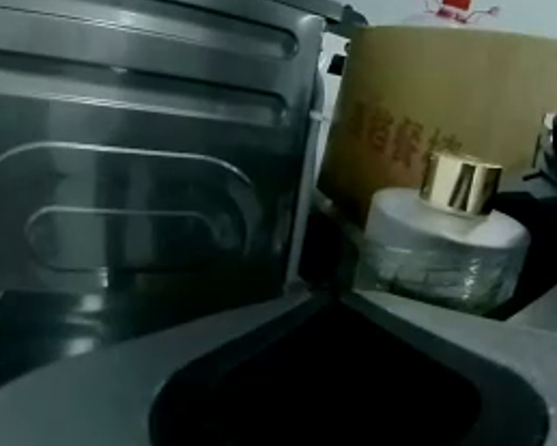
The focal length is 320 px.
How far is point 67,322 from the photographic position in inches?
17.40

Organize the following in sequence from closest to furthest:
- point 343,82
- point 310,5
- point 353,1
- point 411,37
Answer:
point 310,5
point 411,37
point 343,82
point 353,1

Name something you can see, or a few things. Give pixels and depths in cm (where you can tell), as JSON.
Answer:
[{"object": "cardboard box", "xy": [454, 108], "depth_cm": 50.8}, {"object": "bottle", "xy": [441, 248]}]

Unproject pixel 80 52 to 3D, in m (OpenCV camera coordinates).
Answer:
(-0.238, -0.181, 0.324)

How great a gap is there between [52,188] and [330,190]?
0.70m

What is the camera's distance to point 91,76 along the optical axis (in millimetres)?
340

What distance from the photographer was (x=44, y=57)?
1.016 ft

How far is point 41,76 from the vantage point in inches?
12.52

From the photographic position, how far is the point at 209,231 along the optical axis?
1.575 feet

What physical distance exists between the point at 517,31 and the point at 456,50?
635 millimetres

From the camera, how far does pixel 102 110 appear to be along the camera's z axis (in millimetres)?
360

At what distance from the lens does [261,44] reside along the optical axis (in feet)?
1.30

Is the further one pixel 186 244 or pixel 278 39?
pixel 186 244

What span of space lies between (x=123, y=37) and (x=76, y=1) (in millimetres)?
71

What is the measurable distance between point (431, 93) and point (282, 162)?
339 mm

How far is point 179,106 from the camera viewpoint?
1.294ft

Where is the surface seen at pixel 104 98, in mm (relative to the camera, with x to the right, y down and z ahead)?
(-213, -137, 356)

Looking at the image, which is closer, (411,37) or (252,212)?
(252,212)
